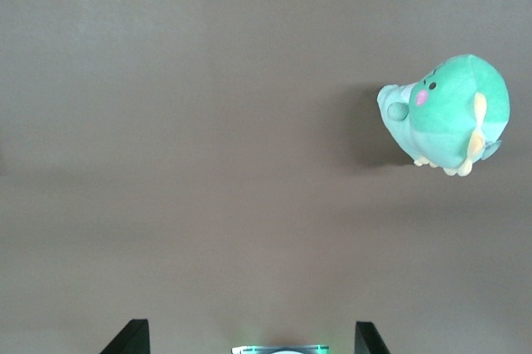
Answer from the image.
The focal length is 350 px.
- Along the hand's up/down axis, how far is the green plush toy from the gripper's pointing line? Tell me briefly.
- Roughly 12.4 cm up.
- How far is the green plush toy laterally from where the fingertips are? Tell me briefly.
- Around 19.4 cm right.
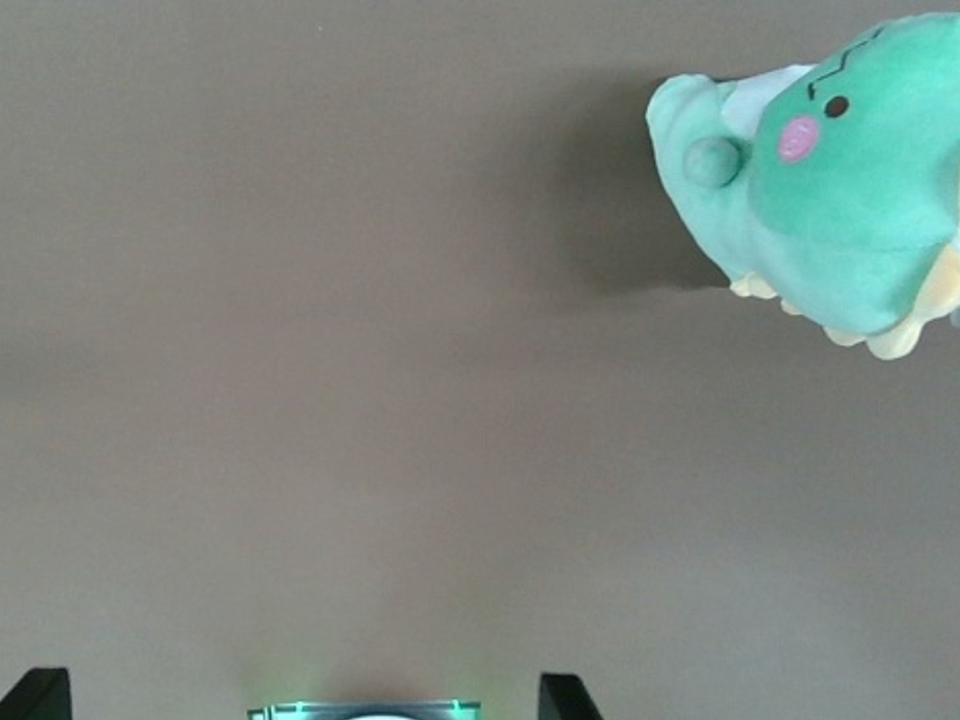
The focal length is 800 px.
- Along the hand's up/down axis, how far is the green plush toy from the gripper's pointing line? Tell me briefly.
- Roughly 12.7 cm up.
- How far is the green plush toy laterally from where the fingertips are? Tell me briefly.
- Around 19.3 cm right.
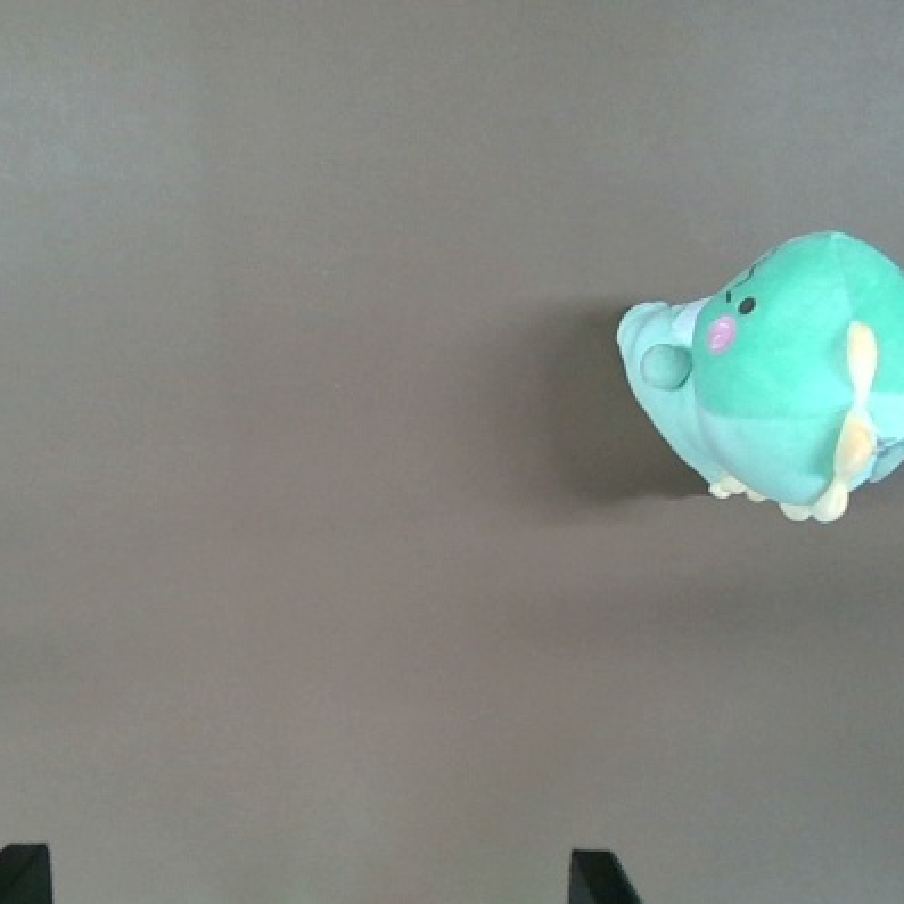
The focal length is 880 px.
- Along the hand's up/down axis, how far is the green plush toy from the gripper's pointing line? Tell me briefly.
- Roughly 10.6 cm up.
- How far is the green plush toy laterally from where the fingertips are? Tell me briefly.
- Around 19.6 cm right.
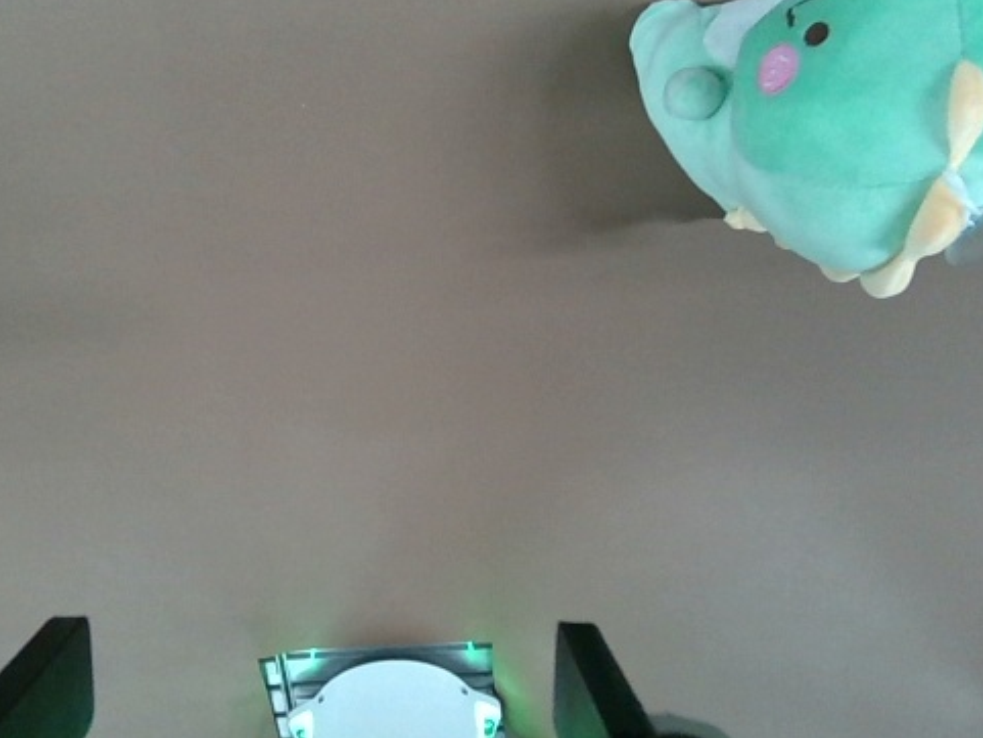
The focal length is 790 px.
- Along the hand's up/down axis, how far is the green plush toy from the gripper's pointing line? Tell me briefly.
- Roughly 13.1 cm up.
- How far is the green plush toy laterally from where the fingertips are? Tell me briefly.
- Around 17.5 cm right.
